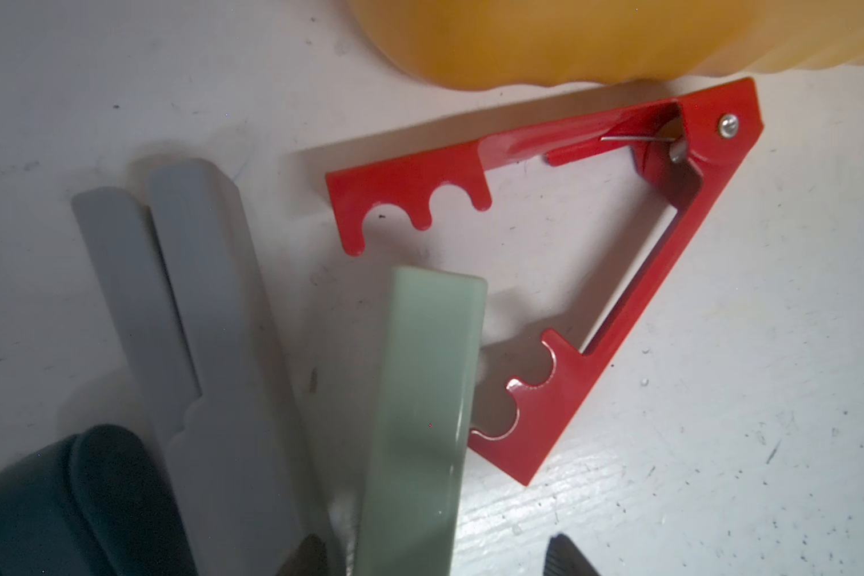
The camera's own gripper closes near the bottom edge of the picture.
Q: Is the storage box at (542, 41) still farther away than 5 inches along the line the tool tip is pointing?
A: no
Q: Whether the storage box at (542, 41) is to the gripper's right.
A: yes
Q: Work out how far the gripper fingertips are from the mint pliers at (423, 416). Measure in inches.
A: 1.2 inches
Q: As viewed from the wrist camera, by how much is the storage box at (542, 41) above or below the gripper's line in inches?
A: 4.2 inches up
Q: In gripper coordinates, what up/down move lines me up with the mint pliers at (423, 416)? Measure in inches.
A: 0.9 inches up
